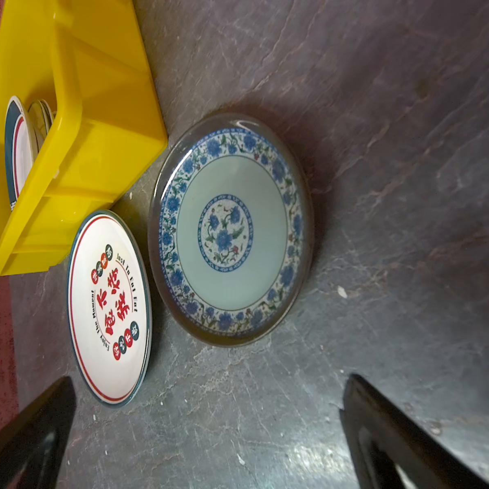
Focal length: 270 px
> Lateral shift needed to align the end effector with the yellow plastic bin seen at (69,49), in centimetres?
left by 9.3
> How far is the smaller blue-patterned plate seen at (229,233) laterally from where the fingertips are, in centimetres?
right by 2.1
> What's the camera's distance to the yellow plastic bin, in centimetres? Just the number.
19.5
> If the hand keeps moving straight where it points, how far until the fingertips are level with the smaller blue-patterned plate seen at (229,233), in centimetres? Just the number.
12.1
> up or down in the picture so the gripper points at the yellow plastic bin
up
